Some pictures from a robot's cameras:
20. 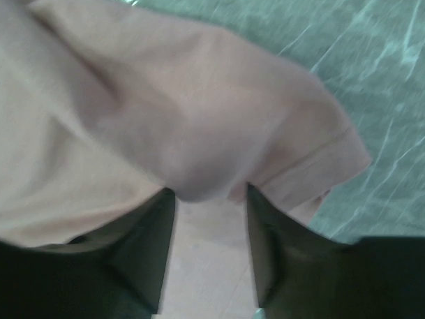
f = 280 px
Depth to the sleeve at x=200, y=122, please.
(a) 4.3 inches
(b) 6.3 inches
b
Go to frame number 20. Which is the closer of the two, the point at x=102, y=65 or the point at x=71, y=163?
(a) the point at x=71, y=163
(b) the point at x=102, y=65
b
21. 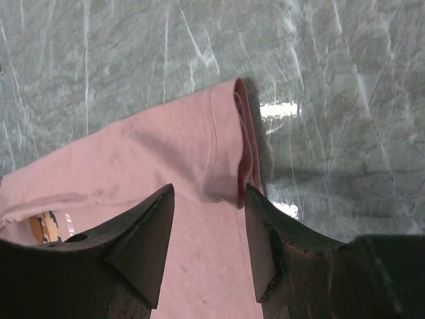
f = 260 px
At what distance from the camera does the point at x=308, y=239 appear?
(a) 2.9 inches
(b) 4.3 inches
a
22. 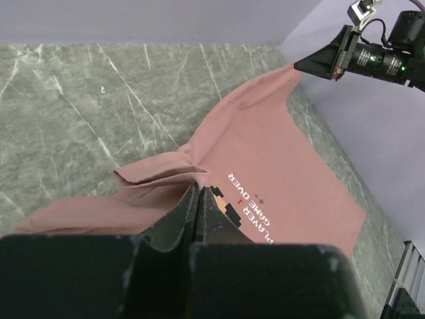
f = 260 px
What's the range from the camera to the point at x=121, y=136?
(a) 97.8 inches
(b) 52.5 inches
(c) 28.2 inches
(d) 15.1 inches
d
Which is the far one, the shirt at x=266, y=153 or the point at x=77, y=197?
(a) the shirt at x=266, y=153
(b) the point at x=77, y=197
a
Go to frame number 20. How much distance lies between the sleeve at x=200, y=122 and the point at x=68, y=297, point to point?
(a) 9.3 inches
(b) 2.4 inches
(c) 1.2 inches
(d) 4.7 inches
d
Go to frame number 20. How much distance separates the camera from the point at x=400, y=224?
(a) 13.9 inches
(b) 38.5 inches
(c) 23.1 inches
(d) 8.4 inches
d
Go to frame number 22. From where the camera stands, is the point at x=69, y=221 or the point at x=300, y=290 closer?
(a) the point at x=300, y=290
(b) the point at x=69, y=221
a
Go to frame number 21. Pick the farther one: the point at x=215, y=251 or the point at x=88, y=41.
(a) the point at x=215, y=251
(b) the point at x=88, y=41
b
